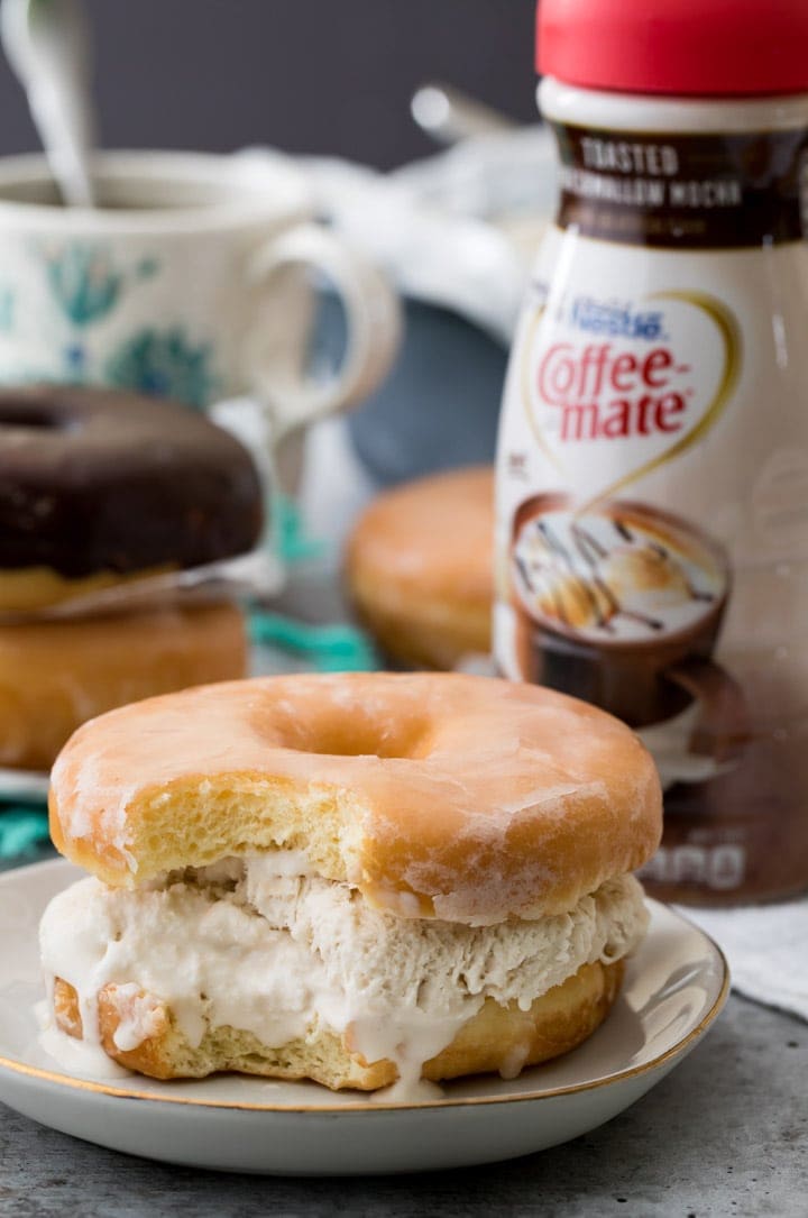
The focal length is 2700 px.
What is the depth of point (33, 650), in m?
0.55
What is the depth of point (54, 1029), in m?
0.44
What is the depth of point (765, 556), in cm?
50.7
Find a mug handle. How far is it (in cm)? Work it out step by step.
Location: (296, 318)
Edge pixels: (299, 435), (322, 228)
Size in pixels = √((322 - 299)² + (435 - 228)²) = 208 px
Physical size ≈ 5.0 cm
Distance from the camera = focal length · physical size / size in pixels = 2700 · 5.0 / 208 = 64.9 cm
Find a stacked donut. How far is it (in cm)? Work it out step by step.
Location: (347, 877)
Edge pixels: (49, 906), (653, 848)
Size in pixels = √((653 - 49)² + (906 - 848)²) = 607 px
Physical size ≈ 9.8 cm
Distance from the camera = focal length · physical size / size in pixels = 2700 · 9.8 / 607 = 43.6 cm
